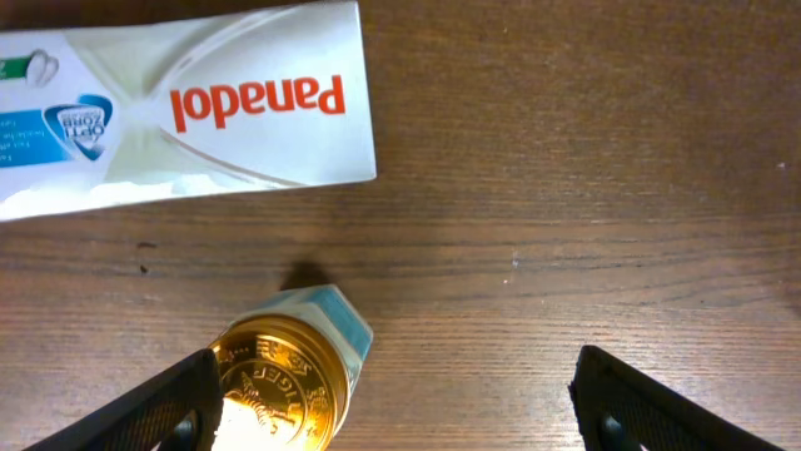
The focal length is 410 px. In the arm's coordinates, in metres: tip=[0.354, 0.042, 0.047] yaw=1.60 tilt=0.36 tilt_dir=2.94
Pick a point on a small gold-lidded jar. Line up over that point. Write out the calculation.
Small gold-lidded jar: pixel (290, 350)
Spot straight below the gripper: (385, 298)
Gap right in the picture ≈ -0.026 m
Gap up in the picture ≈ 0.003 m
Picture right, in the arm's axes = (cos(yaw), sin(yaw)) = (cos(1.60), sin(1.60)) = (-0.029, 1.000)
Picture up, in the arm's axes = (-sin(yaw), cos(yaw)) = (-1.000, -0.029)
Move = gap right * picture right + gap up * picture up = -0.026 * (-0.029, 1.000) + 0.003 * (-1.000, -0.029) = (-0.002, -0.026) m
New position = tip + move = (0.354, 0.042) + (-0.002, -0.026) = (0.352, 0.016) m
Length of the move = sqrt((-0.002)^2 + (-0.026)^2) = 0.026 m
Lined up to begin with (within 0.02 m)? 0.026 >= 0.02, so no
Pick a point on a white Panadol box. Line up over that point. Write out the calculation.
White Panadol box: pixel (213, 105)
Spot straight below the gripper: (385, 298)
Gap right in the picture ≈ -0.050 m
Gap up in the picture ≈ 0.064 m
Picture right, in the arm's axes = (cos(yaw), sin(yaw)) = (cos(1.60), sin(1.60)) = (-0.029, 1.000)
Picture up, in the arm's axes = (-sin(yaw), cos(yaw)) = (-1.000, -0.029)
Move = gap right * picture right + gap up * picture up = -0.050 * (-0.029, 1.000) + 0.064 * (-1.000, -0.029) = (-0.063, -0.052) m
New position = tip + move = (0.354, 0.042) + (-0.063, -0.052) = (0.291, -0.010) m
Length of the move = sqrt((-0.063)^2 + (-0.052)^2) = 0.082 m
Lined up to begin with (within 0.02 m)? 0.082 >= 0.02, so no
